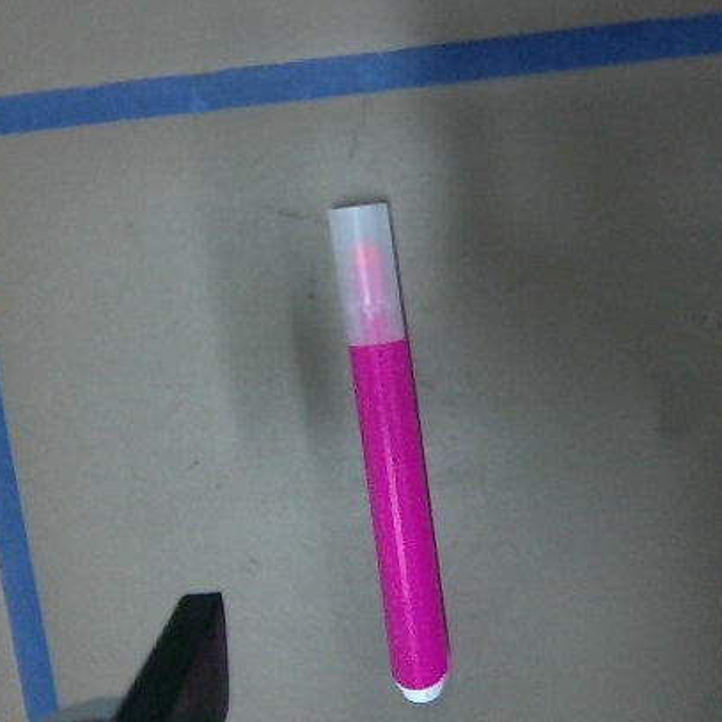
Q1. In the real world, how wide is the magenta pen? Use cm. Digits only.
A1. 1.6

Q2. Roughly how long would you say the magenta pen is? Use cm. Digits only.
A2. 13.2

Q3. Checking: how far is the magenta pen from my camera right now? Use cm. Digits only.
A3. 20.6

